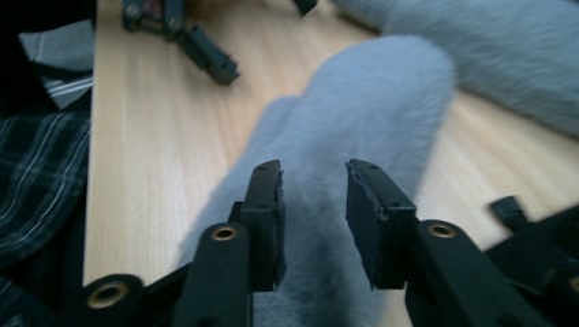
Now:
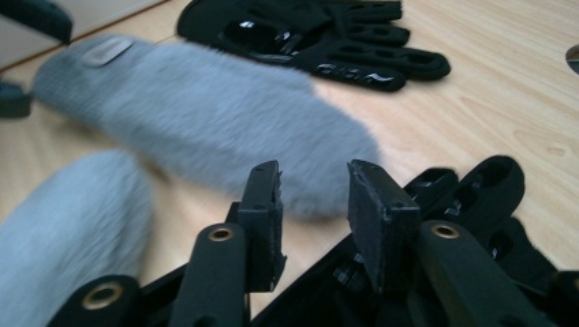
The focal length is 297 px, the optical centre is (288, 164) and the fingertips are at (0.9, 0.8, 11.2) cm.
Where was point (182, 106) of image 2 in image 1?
[488, 11]
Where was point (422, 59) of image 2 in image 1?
out of view
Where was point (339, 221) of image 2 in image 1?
out of view
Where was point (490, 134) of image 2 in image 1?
out of view
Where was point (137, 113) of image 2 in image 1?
[438, 10]
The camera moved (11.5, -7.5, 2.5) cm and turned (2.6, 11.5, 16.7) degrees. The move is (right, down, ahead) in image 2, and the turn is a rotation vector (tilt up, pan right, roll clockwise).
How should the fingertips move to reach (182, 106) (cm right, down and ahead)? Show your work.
Match in image 1: (488, 11)
Lens distortion: small
Corrected for the turn = (488, 11) rotated by (-2.6, -11.5, -16.7) degrees = (365, 3)
Shift in x = 365 − 182 = 183 px
Pixels from centre = 365 − 288 = 77 px
Depth = (focal length × move right − pixels from centre × move ahead) ÷ shift = (297 × 11.5 − 77 × 2.5) ÷ 183 = (3415.5 − 192.5) ÷ 183 = 3223 ÷ 183 = 17.6 cm
Right of the camera = (x − centre x) × depth ÷ focal length = (182 − 288) × 17.6 ÷ 297 = -6.3 cm
Down from the camera = (y − centre y) × depth ÷ focal length = (106 − 164) × 17.6 ÷ 297 = -3.4 cm
Offset = (right, down, depth) − fingertips = (-6.3, -3.4, 17.6) − (0.9, 0.8, 11.2) = (-7.2, -4.2, 6.4) cm
If I closed now, would that point be between the fingertips? no
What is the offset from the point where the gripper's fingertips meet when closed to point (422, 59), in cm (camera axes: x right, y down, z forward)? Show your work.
Match in image 1: out of view, so can't triangulate
Depth ≈ 21.2 cm
Right of the camera ≈ 9.7 cm
Down from the camera ≈ -7.6 cm
Offset = (right, down, depth) − fingertips = (9.7, -7.6, 21.2) − (0.9, 0.8, 11.2) = (8.8, -8.4, 10.0) cm
If I closed now, would that point be between the fingertips? no
